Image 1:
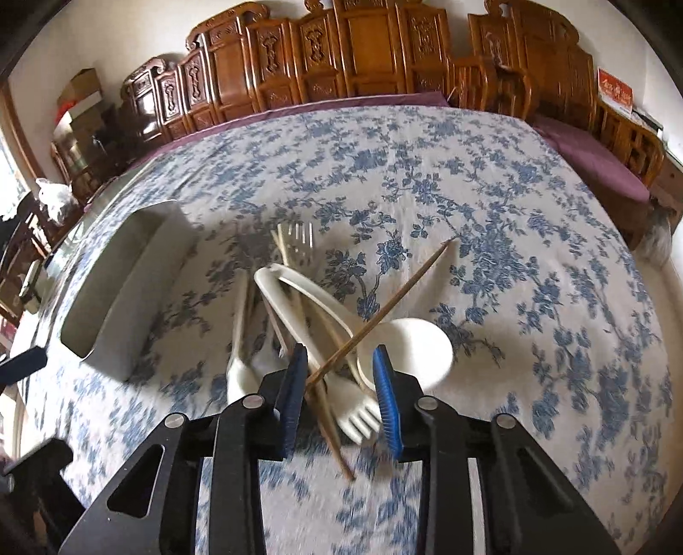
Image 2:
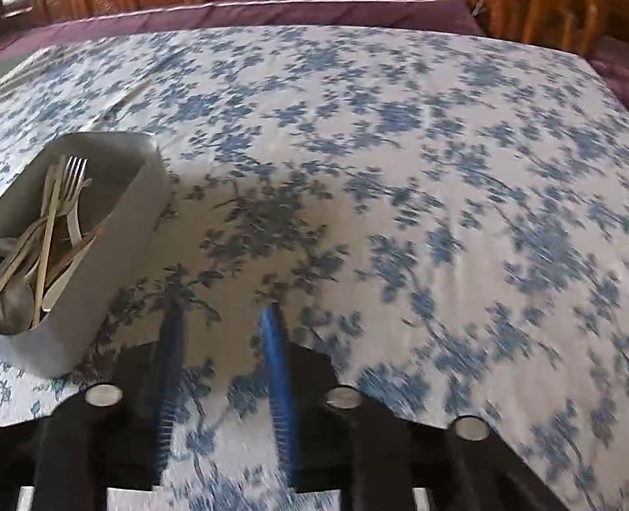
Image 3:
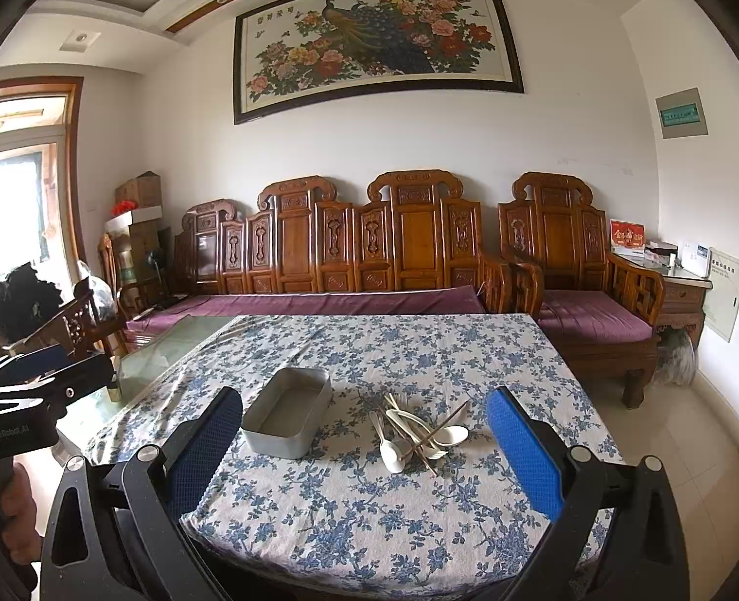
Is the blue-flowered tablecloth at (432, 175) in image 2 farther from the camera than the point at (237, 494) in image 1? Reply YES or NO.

YES

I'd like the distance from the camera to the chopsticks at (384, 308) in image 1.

0.188 m

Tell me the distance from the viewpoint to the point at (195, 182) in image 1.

0.396 m

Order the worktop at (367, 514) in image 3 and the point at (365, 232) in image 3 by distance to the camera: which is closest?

the worktop at (367, 514) in image 3

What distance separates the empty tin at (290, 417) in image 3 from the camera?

0.547 m

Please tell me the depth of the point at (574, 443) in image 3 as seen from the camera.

0.388 m

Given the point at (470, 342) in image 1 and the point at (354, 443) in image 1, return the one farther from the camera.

the point at (470, 342) in image 1

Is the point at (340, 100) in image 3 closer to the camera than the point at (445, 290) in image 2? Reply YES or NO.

NO

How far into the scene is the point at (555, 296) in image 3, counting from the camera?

1.281 m

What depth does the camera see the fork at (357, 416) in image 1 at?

0.140 m

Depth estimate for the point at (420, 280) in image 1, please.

0.202 m

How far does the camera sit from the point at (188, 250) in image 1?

0.269 m

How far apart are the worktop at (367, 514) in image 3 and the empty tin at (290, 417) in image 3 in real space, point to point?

0.270 m

